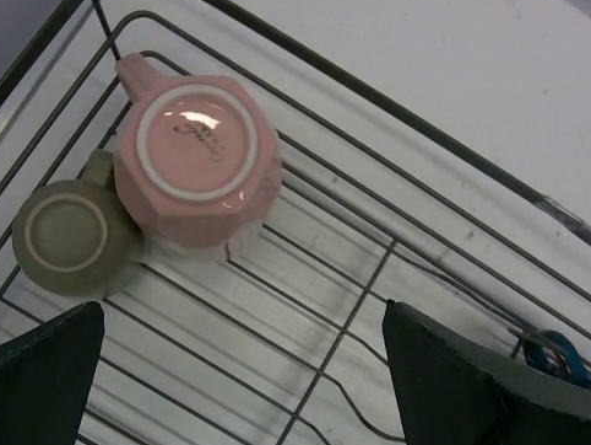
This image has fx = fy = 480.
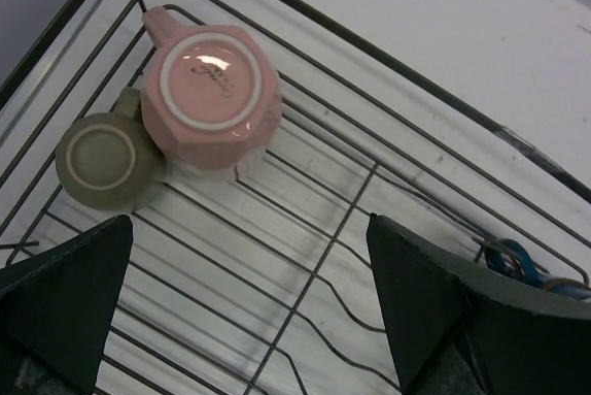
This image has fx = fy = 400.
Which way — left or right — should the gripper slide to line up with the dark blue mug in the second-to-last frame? right
